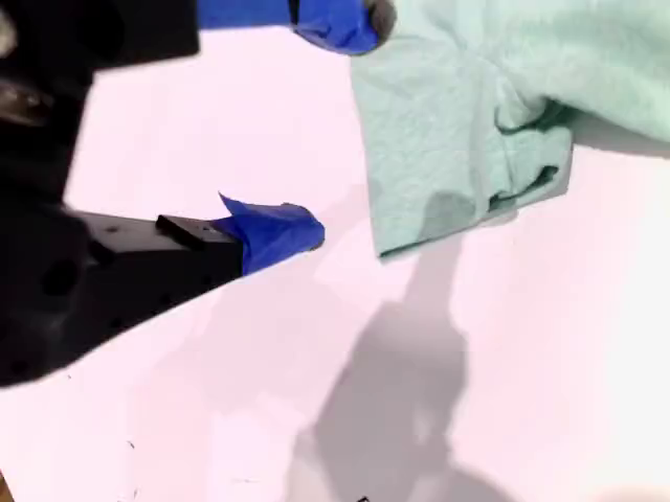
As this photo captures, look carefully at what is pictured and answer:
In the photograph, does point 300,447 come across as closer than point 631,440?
No

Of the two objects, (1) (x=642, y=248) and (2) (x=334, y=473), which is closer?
(1) (x=642, y=248)

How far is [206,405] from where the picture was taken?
196 mm

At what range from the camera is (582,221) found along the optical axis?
0.114 m

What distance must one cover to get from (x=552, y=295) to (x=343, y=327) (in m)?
0.071

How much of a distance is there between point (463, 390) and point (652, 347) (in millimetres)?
47

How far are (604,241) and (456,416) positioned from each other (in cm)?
6.3

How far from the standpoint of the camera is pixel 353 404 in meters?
0.146

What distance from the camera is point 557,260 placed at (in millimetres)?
115

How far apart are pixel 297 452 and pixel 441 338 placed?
7.0 centimetres

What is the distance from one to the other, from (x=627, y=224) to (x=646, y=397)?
0.137ft

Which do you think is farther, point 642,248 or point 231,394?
point 231,394

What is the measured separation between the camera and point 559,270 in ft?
0.374

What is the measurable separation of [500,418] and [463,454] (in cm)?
1.5

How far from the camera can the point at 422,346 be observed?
134 mm

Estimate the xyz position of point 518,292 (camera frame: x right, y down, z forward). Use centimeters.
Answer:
(4.2, 1.5, 11.9)

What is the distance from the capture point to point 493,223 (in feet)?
0.423

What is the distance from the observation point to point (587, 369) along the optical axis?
0.344 ft

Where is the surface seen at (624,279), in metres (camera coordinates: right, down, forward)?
(0.061, 0.010, 0.105)

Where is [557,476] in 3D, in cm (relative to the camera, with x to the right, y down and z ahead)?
(4.5, 5.8, 10.4)

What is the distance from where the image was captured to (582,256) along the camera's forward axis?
0.366ft
